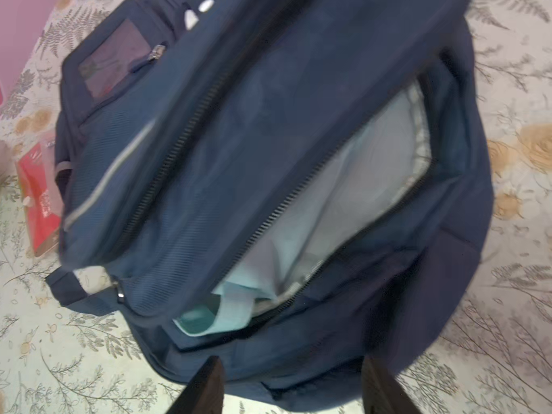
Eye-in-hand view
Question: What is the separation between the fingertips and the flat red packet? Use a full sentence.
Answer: Right now, the flat red packet is 411 mm from the gripper tips.

